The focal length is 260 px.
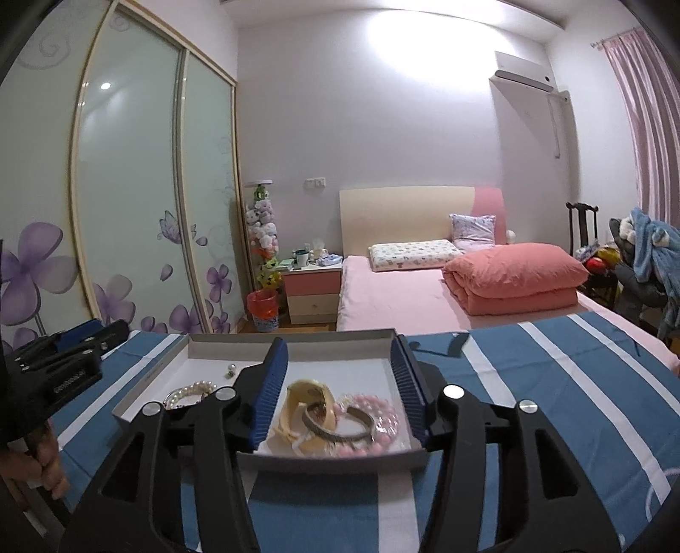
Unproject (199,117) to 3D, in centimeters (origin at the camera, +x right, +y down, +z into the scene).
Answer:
(-98.8, -111.9, 140.2)

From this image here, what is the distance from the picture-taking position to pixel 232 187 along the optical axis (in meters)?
2.00

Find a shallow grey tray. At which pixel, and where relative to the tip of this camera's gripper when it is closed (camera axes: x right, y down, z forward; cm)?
(298, 336), offset (-5.9, 4.8, 22.8)

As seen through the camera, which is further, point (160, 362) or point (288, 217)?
point (288, 217)

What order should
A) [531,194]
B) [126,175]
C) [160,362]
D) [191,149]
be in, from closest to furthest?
1. [160,362]
2. [126,175]
3. [191,149]
4. [531,194]

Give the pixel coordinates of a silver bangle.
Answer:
(340, 426)

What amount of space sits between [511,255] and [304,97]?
2.01 meters

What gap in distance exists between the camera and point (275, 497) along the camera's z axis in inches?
5.83

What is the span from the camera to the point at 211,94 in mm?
1500

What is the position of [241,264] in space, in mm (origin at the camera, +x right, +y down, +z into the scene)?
(-843, -100, 2147)

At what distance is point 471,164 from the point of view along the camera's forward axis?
1.94m

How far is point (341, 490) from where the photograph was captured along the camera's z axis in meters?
0.15

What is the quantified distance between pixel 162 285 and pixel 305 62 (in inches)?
85.60

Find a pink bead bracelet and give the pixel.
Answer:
[383,413]

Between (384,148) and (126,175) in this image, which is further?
(384,148)

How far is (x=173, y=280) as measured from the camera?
1.27 metres

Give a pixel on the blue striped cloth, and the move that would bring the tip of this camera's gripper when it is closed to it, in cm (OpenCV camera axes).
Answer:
[531, 383], offset (22.6, 9.0, 10.1)

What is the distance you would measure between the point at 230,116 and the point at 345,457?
8.197 ft

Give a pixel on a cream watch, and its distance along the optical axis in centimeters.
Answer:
(306, 400), 24.4 centimeters

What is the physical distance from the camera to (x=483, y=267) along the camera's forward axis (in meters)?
1.01

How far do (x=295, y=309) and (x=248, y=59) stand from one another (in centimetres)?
242.8

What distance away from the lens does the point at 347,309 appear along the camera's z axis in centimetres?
123.5
